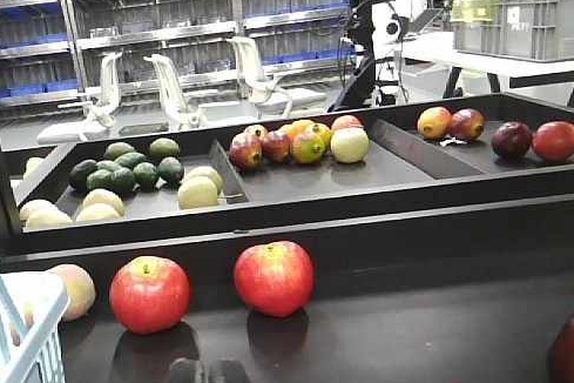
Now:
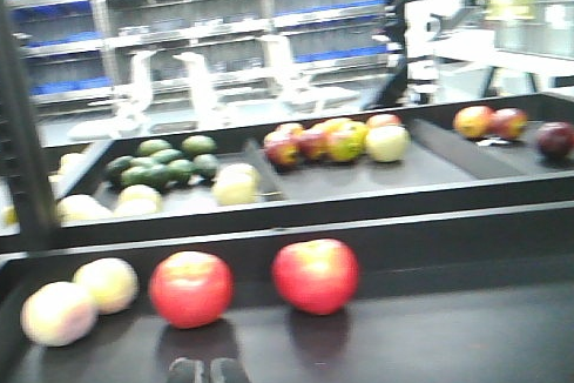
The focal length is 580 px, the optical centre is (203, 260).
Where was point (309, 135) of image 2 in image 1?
[274, 137]
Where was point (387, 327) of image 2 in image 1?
[344, 327]
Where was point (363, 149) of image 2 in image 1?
[326, 150]
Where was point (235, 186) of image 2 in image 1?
[197, 189]
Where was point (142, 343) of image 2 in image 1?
[100, 350]
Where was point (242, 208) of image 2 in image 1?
[204, 211]
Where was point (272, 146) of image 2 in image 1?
[238, 148]
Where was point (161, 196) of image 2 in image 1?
[124, 200]
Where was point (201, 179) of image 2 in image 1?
[166, 182]
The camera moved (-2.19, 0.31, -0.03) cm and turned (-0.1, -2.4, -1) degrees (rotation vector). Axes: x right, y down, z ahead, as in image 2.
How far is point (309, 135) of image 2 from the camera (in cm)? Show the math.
In image 1: (274, 137)
Lens distortion: small
Without the rotation = (274, 137) rotated by (0.1, 2.4, 1) degrees = (301, 137)
Shift in x = 301 - 309 = -8 px, too small to triangulate
Depth: about 139.7 cm
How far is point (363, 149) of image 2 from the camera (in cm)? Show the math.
In image 1: (326, 150)
Lens distortion: small
Without the rotation = (326, 150) rotated by (0.1, 2.4, 1) degrees = (354, 150)
Shift in x = 354 - 363 = -9 px, too small to triangulate
Depth: about 138.8 cm
